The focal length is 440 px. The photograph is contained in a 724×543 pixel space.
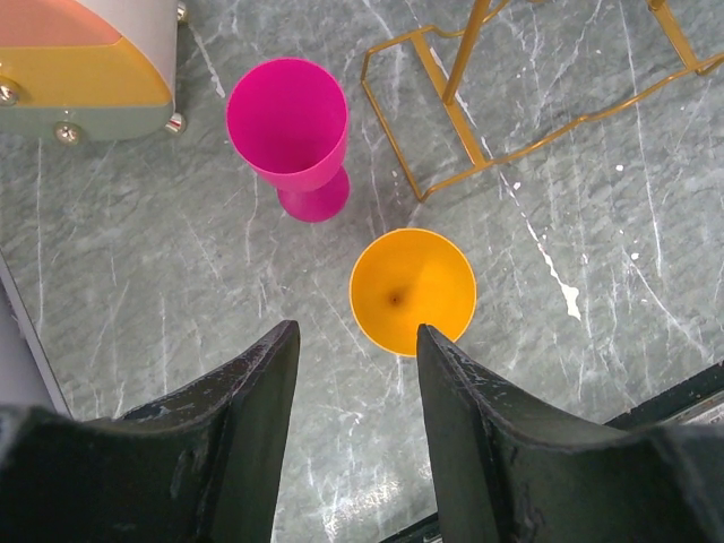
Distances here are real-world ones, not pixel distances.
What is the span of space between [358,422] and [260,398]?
365 millimetres

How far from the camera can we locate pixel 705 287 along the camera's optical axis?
0.453m

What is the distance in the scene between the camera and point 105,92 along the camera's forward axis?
349 mm

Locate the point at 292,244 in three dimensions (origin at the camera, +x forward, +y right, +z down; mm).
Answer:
(456, -70, -30)

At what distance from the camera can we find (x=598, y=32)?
0.479 metres

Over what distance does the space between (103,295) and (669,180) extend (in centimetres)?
60.3

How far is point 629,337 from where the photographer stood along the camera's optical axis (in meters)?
0.448

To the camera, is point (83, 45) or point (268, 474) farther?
point (83, 45)

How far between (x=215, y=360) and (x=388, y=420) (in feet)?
0.602

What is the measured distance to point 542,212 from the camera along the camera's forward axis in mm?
460

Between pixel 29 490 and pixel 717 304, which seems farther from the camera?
pixel 717 304

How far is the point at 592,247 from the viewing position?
0.457 metres

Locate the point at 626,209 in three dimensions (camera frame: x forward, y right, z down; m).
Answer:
(0.460, 0.278, -0.068)

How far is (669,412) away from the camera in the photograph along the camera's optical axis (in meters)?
0.448

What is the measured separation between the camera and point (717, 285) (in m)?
0.453

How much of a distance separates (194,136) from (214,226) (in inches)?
3.95

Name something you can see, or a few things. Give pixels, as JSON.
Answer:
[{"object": "orange wine glass", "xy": [412, 291]}, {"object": "pink wine glass", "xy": [290, 127]}]

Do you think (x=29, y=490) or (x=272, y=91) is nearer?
(x=29, y=490)
